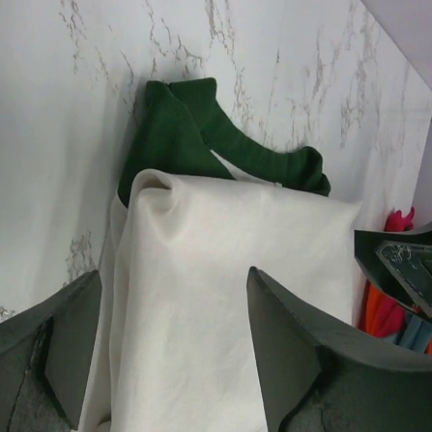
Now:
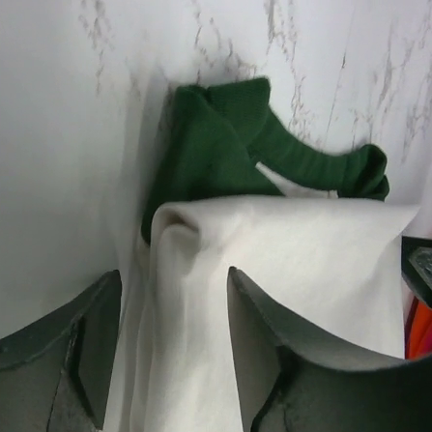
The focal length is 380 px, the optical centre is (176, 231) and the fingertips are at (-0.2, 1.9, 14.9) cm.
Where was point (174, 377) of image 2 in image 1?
[147, 313]
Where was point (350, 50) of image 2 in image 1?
[282, 48]
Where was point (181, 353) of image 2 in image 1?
[154, 293]
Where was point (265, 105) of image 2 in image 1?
[213, 99]
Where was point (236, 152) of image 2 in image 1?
[194, 135]
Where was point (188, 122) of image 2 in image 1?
[157, 102]
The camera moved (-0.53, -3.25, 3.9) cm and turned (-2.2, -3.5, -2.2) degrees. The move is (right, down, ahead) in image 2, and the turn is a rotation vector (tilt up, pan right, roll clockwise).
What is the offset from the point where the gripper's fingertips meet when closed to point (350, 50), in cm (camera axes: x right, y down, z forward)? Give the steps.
Same point in image 1: (282, 48)
Lens distortion: small
Without the rotation = (282, 48) rotated by (2.2, 3.5, 2.2) degrees = (317, 31)
Shift in x = 317 − 350 = -33 px
Pixels from centre = 317 − 176 = 141 px
Depth = (focal length × move right − pixels from centre × move ahead) ÷ shift = (380 × (-0.53) − 141 × 3.9) ÷ (-33) = (-201.4 − 549.9) ÷ (-33) = -751.3 ÷ (-33) = 22.8 cm
Right of the camera ≈ 10.6 cm
Down from the camera ≈ -11.0 cm
From the fingertips = (right, down, depth) − fingertips = (10.6, -11.0, 22.8) − (-0.2, 1.9, 14.9) = (10.8, -12.9, 7.9) cm
Would closing now pinch that exact spot? no
